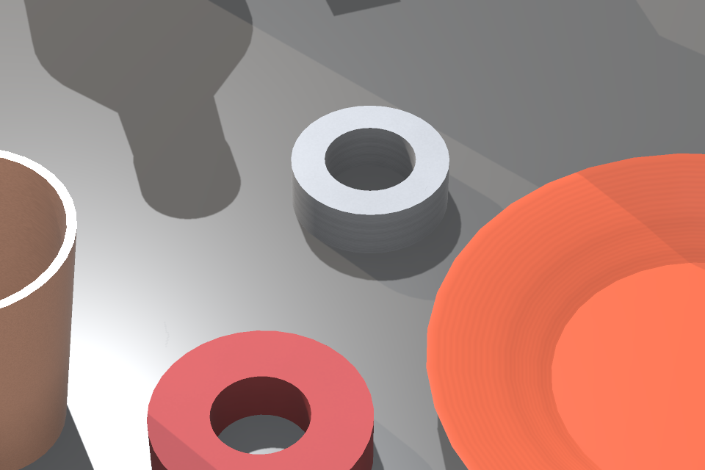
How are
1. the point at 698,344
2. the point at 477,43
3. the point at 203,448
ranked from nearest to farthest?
the point at 203,448
the point at 698,344
the point at 477,43

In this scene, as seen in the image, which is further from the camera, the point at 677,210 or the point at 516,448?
the point at 677,210

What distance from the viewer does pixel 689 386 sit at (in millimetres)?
745

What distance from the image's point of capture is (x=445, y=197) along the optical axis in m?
0.801

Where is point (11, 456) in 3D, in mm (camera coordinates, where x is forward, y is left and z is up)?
(719, 107, -70)

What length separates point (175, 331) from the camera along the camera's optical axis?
0.768 m

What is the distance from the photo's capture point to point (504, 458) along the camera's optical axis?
0.712 metres

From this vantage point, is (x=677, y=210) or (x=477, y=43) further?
(x=477, y=43)

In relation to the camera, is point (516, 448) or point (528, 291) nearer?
point (516, 448)

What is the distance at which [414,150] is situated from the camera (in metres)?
0.802

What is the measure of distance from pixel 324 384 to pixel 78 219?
130 mm

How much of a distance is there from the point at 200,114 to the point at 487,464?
0.204m

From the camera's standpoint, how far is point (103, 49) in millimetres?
869

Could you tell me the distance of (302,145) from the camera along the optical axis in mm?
804

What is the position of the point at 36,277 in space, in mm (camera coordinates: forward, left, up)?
(725, 101, -13)

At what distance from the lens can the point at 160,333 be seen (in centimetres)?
76.7

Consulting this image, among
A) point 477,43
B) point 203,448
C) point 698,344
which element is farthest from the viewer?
point 477,43

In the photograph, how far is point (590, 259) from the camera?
780 millimetres

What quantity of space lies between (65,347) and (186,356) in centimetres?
4.5

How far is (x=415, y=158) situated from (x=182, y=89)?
0.104m

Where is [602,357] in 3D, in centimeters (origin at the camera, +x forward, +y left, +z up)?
(75.4, -8.3, -4.0)

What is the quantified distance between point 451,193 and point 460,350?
89 mm

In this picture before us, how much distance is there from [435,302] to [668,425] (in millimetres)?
87
